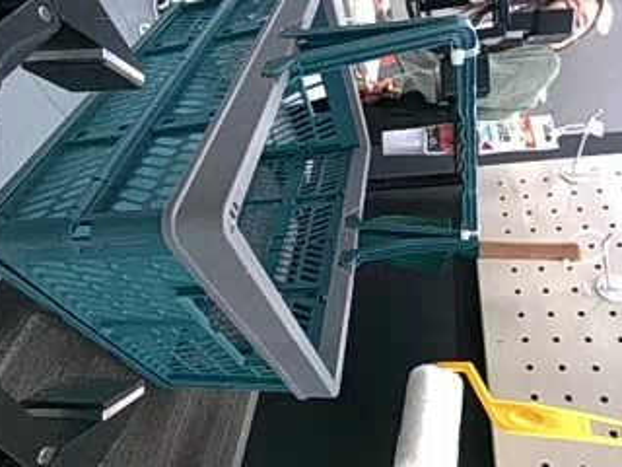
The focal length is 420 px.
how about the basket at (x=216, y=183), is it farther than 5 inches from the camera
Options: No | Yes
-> Yes
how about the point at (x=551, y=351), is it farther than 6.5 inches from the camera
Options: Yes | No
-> Yes
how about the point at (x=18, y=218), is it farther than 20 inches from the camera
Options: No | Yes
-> No
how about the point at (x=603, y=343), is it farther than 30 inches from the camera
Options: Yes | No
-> No
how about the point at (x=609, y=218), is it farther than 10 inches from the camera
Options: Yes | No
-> Yes
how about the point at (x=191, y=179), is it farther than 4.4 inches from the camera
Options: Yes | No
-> Yes
